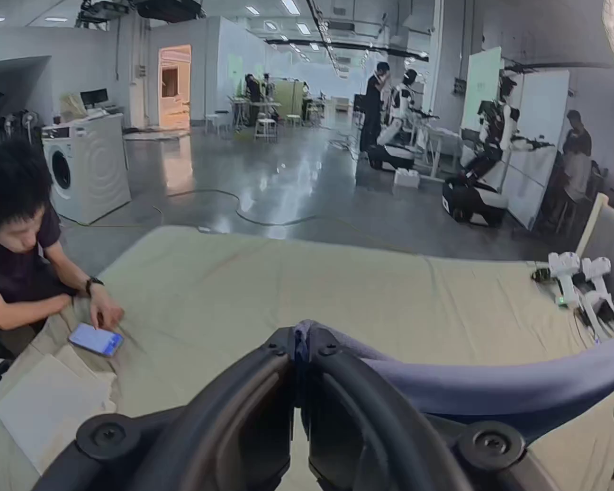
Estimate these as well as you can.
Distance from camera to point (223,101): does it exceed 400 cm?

yep

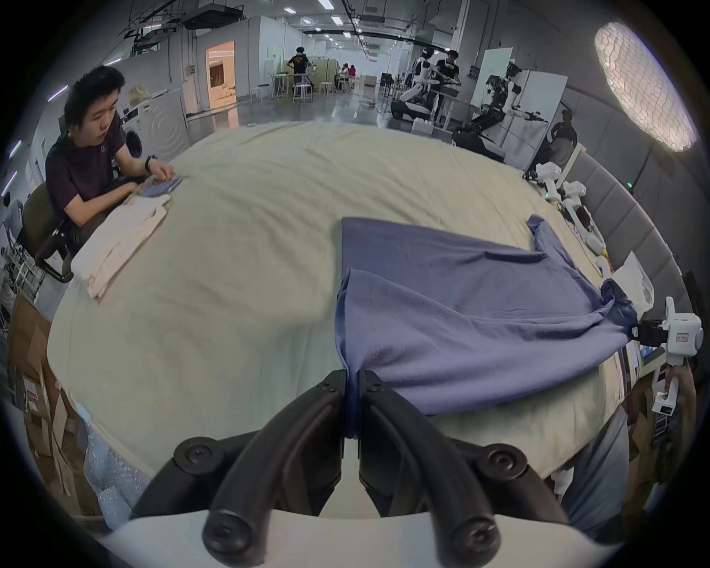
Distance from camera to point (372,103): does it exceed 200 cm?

yep

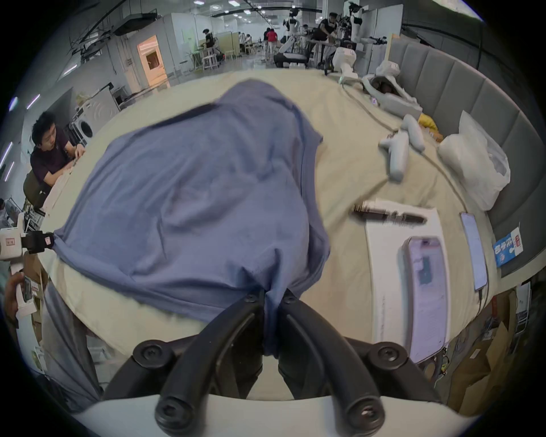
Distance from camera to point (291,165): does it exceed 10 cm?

yep

